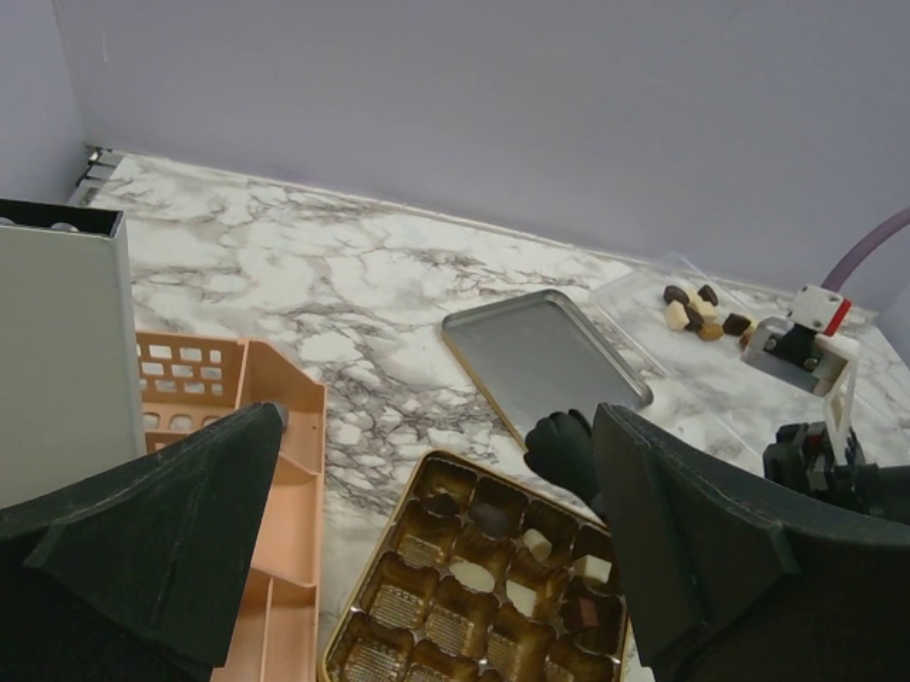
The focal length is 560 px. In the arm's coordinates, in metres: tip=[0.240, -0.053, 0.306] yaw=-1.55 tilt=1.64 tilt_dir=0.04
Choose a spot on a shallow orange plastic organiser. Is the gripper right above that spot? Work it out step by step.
Shallow orange plastic organiser: at (196, 380)
Going straight down, the gripper lands at: (330, 664)
Error right in the picture ~ -0.133 m
Error up in the picture ~ 0.193 m
Picture right, in the arm's axes = (cos(yaw), sin(yaw)) = (cos(-1.55), sin(-1.55)) = (0.021, -1.000)
Picture up, in the arm's axes = (-sin(yaw), cos(yaw)) = (1.000, 0.021)
Move = error right * picture right + error up * picture up = -0.133 * (0.021, -1.000) + 0.193 * (1.000, 0.021) = (0.190, 0.137) m
New position = tip + move = (0.240, -0.053) + (0.190, 0.137) = (0.430, 0.084) m
Length of the move = sqrt(0.190**2 + 0.137**2) = 0.234 m
Lined up (within 0.02 m)? 0.234 >= 0.02, so no
